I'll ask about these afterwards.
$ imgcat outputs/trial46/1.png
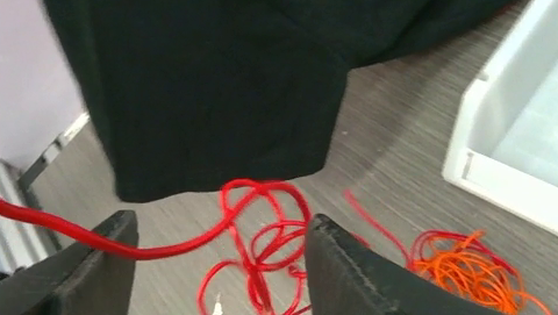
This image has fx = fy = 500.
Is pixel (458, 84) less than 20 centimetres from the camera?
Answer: No
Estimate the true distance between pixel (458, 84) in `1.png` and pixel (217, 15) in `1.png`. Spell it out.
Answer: Twenty-four centimetres
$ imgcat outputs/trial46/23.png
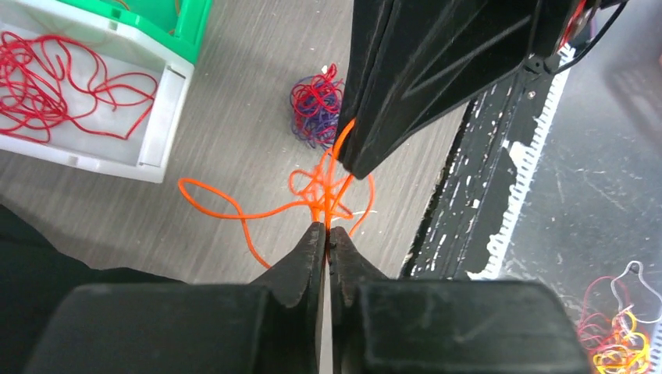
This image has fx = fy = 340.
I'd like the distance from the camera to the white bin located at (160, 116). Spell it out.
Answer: Thirty-one centimetres
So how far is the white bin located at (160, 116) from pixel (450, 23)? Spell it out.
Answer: Twenty-nine centimetres
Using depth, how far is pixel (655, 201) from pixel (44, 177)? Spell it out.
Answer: Eighty-four centimetres
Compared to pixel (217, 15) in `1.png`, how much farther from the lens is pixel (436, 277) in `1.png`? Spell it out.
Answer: Nine centimetres
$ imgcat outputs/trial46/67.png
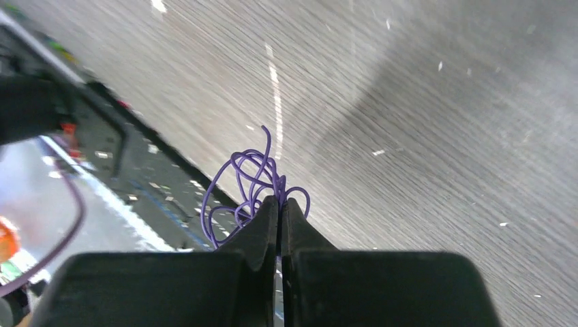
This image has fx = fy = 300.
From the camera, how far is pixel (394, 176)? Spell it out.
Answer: Eighteen centimetres
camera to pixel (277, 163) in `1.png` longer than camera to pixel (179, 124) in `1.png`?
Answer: Yes
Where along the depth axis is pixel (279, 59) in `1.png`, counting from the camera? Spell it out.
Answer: Thirty centimetres
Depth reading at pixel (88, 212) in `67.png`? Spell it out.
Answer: Thirty-eight centimetres
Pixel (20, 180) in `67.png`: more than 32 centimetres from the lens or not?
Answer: Yes
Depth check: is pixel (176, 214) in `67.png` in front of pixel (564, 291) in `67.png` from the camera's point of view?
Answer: No
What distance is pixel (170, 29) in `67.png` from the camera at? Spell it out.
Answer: Twenty-two centimetres
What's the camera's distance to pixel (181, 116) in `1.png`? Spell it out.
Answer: Twenty-nine centimetres
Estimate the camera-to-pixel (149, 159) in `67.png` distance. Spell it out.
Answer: Twenty-nine centimetres
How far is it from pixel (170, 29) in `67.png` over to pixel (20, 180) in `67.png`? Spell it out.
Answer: Forty-two centimetres
